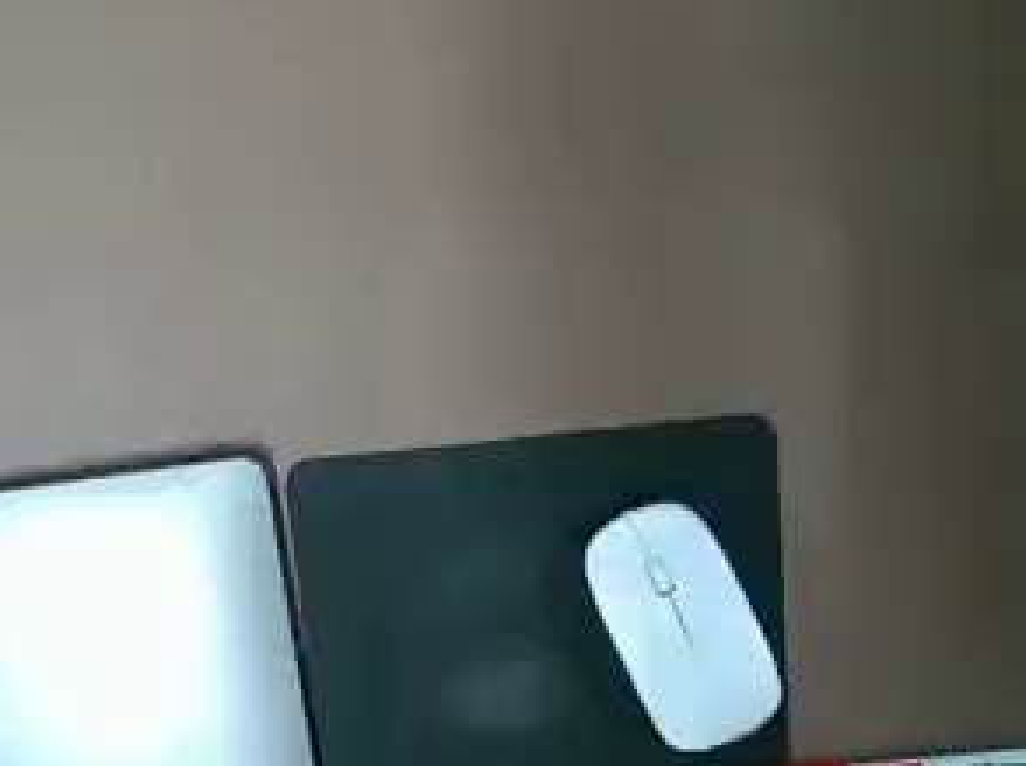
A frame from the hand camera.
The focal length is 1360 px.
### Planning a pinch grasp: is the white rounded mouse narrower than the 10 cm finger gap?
Yes

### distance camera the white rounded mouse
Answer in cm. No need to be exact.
About 56 cm.

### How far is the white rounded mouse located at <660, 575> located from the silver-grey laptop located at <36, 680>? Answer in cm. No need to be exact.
Around 27 cm, point to point.

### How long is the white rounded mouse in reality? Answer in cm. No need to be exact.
11 cm.

